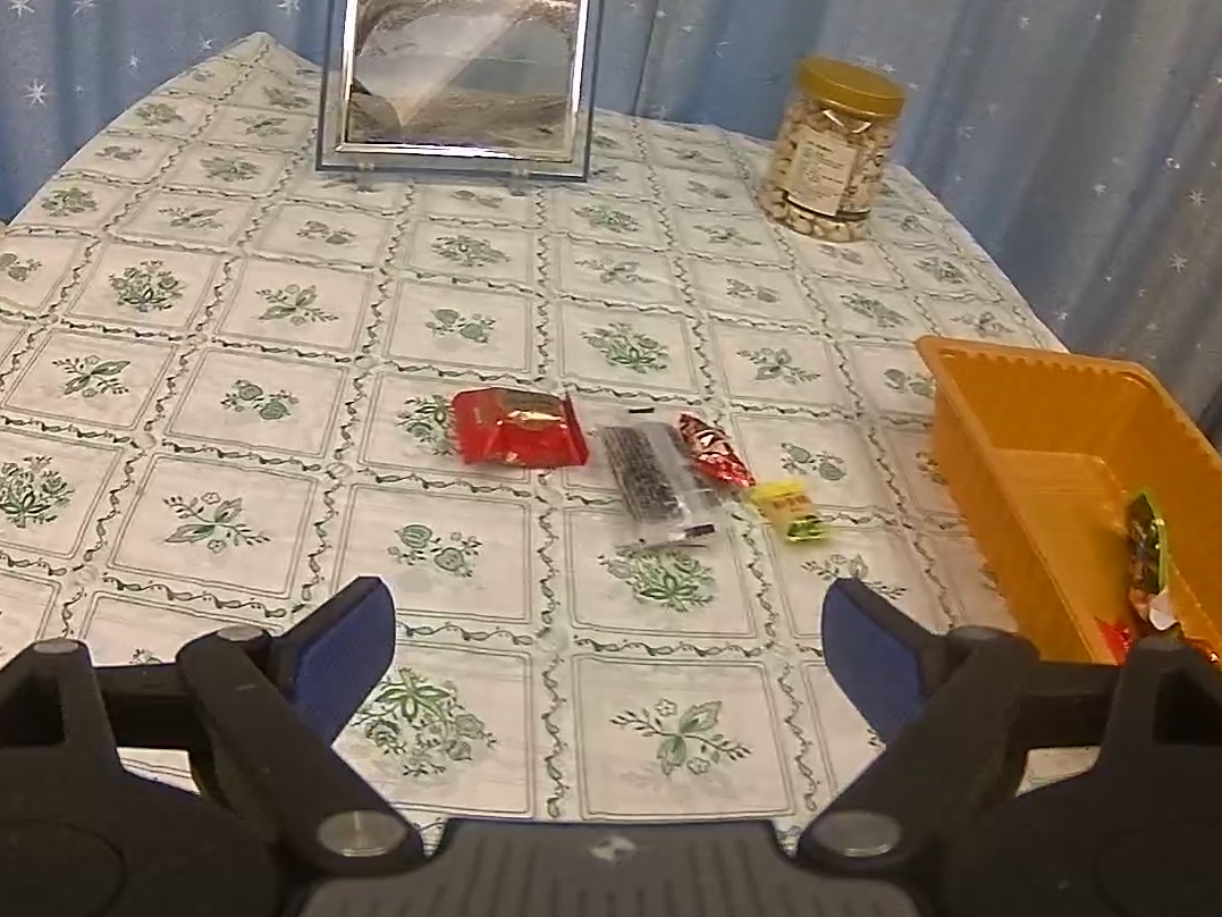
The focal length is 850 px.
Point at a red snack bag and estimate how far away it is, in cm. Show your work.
Position in the image: (521, 428)
Opposite edges: (453, 427), (580, 427)
Apparent size = 580 − 453 = 127 px
True size ≈ 6.3 cm
Depth = focal length × true size / apparent size = 850 × 6.3 / 127 = 42.2 cm
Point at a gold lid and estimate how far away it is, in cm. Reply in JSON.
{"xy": [836, 84], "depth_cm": 65.9}
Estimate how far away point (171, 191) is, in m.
0.563
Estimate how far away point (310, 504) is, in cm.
37.2
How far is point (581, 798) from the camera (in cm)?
28.8
